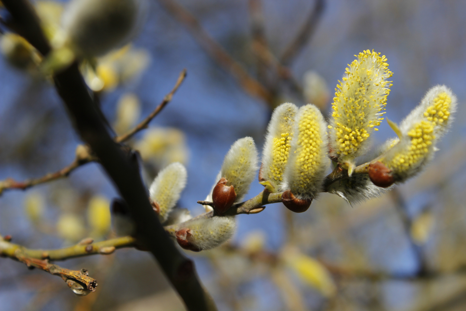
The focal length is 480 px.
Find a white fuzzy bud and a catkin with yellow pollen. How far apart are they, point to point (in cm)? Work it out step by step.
White fuzzy bud: pixel (307, 154), depth ~ 10.7 cm
Catkin with yellow pollen: pixel (358, 105), depth ~ 10.8 cm
Gap in the image plane ~ 1.6 cm
Depth gap = 10.8 - 10.7 = 0.1 cm
Distance = sqrt(gap in the image plane**2 + depth gap**2) = sqrt(1.6**2 + 0.1**2) = 1.6 cm
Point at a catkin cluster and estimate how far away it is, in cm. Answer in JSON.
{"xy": [315, 155], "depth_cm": 10.7}
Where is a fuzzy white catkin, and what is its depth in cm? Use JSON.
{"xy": [421, 134], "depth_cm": 10.3}
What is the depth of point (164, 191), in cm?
13.9
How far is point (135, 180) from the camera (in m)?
0.12
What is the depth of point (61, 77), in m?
0.11
